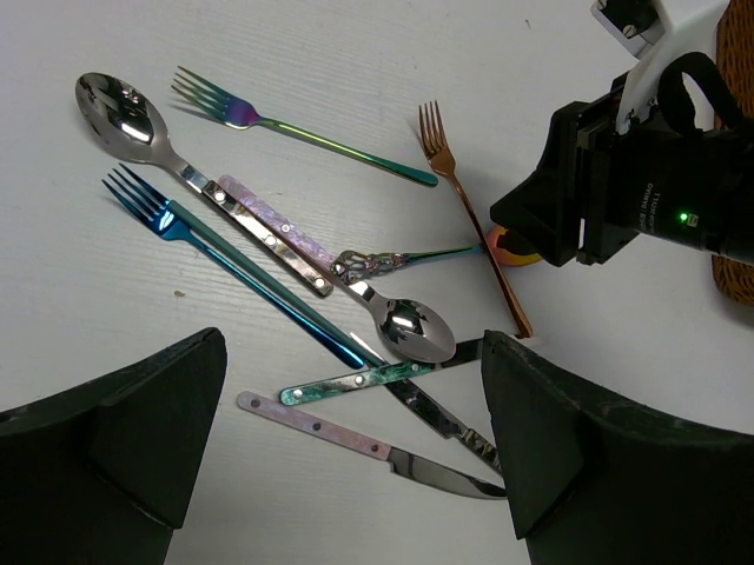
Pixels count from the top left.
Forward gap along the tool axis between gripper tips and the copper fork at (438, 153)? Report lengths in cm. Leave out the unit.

25.1

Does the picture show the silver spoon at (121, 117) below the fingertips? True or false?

false

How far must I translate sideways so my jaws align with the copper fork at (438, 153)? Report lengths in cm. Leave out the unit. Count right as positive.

+6.3

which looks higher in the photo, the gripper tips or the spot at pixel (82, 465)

the gripper tips

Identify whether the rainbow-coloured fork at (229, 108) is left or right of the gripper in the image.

left

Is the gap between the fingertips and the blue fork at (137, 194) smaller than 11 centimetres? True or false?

false

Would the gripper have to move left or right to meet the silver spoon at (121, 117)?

left

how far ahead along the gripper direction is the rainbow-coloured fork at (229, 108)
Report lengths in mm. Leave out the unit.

232

